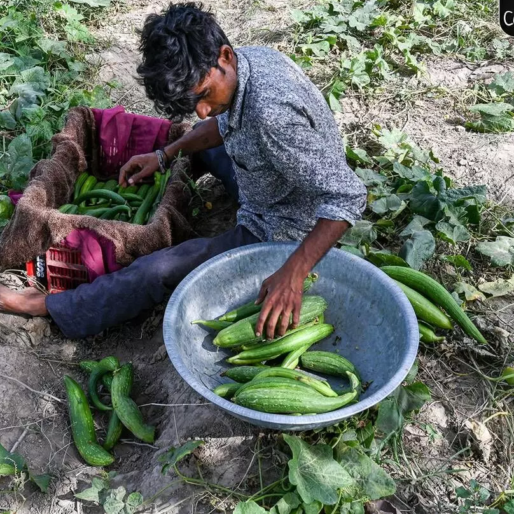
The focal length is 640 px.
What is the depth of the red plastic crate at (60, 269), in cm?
348.4
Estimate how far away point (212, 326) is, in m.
2.715
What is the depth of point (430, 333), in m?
2.797
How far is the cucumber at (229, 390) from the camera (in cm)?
244.1
